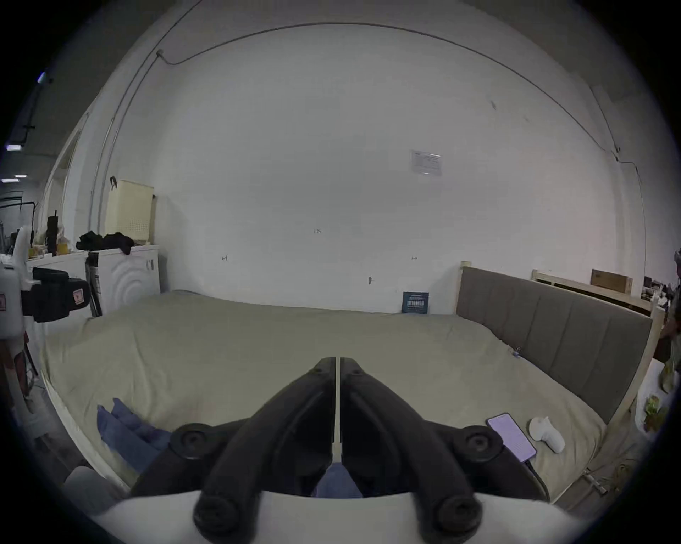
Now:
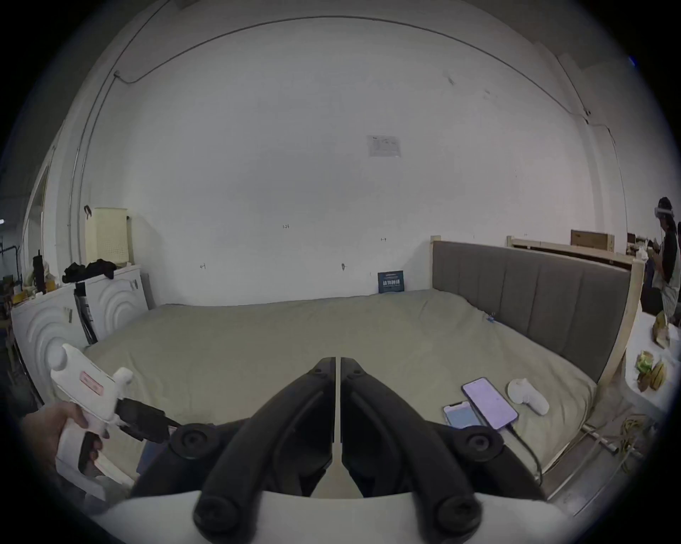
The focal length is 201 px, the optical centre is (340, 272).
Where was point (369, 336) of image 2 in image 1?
[393, 357]
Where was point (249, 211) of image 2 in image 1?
[281, 210]
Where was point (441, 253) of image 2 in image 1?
[469, 280]
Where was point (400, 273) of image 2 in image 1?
[426, 295]
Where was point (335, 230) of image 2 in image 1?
[366, 242]
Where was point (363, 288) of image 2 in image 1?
[386, 305]
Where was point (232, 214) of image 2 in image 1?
[263, 210]
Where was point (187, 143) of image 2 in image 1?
[225, 131]
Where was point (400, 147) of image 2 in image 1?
[440, 166]
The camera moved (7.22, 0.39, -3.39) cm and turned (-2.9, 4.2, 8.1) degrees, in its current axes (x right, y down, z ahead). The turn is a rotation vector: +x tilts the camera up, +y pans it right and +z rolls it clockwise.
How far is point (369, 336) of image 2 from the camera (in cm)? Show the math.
Match in image 1: (393, 357)
Lens distortion: too large to triangulate
Depth ~ 71.2 cm
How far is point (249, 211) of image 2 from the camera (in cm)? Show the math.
Match in image 1: (281, 210)
Lens distortion: too large to triangulate
Depth ~ 116.6 cm
